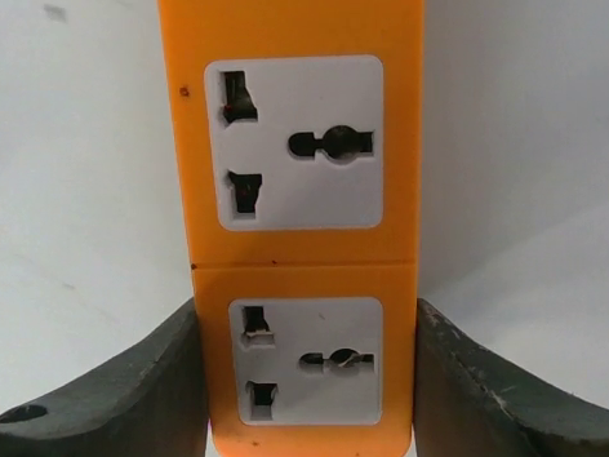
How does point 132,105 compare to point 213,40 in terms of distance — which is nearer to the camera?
point 213,40

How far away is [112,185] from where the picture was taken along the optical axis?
0.510 feet

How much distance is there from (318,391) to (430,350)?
0.095 feet

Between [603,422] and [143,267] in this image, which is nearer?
[603,422]

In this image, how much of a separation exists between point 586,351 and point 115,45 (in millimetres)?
149

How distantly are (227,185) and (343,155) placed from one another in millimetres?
24

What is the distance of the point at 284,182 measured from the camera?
0.112 m

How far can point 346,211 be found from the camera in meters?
0.113

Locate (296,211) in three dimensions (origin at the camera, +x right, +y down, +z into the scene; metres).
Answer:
(-0.002, -0.003, 0.114)

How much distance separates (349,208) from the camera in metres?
0.113

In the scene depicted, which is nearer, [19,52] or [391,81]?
[391,81]

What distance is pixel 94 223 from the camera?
160 mm

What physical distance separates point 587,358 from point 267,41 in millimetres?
119

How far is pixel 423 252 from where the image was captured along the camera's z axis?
14.7cm

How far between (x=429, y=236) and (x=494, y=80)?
1.64 inches

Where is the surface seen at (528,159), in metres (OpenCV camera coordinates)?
(0.055, -0.017, 0.136)

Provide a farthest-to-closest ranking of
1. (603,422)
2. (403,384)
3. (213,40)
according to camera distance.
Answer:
(403,384) > (213,40) > (603,422)

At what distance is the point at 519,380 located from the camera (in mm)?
90

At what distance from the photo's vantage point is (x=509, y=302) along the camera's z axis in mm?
148

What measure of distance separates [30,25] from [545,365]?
16.5 cm

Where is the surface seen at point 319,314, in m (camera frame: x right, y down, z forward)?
(0.003, 0.019, 0.121)

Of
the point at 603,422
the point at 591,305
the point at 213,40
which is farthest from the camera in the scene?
the point at 591,305

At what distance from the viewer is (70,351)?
6.93 inches
